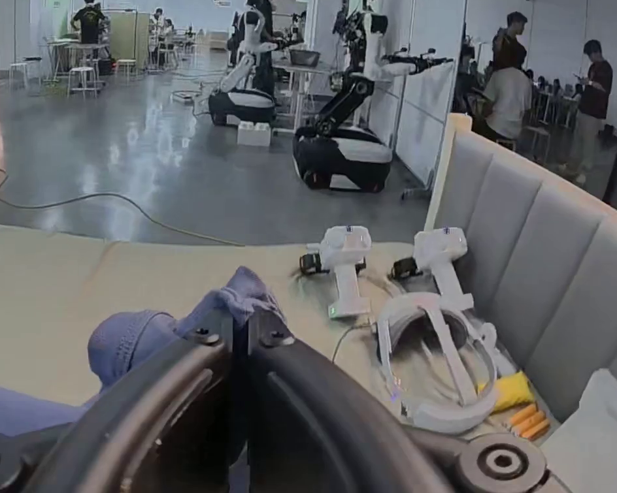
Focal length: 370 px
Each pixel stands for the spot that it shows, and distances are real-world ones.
- distance from the spot at column 488, row 112 to the spot at column 262, row 164: 197 centimeters
- the spot at column 187, row 174 distance from viewpoint: 250 centimeters
- z offset the spot at column 100, row 102 from the spot at column 327, row 135: 144 centimeters
